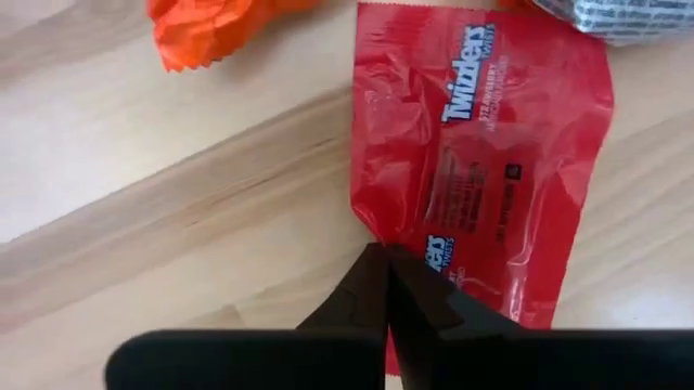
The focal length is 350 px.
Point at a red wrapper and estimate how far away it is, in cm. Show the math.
Pixel: (483, 86)
Edges: (353, 158), (589, 174)
Span in pixels = √((589 - 353)² + (174 - 158)²) = 237 px
Real span ≈ 6.5 cm
Distance = focal length × real span / span in pixels = 350 × 6.5 / 237 = 9.6 cm
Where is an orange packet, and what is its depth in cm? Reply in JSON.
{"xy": [203, 27], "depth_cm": 7.4}
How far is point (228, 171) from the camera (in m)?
0.103
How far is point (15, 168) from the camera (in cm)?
10.4
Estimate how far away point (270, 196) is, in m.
0.104
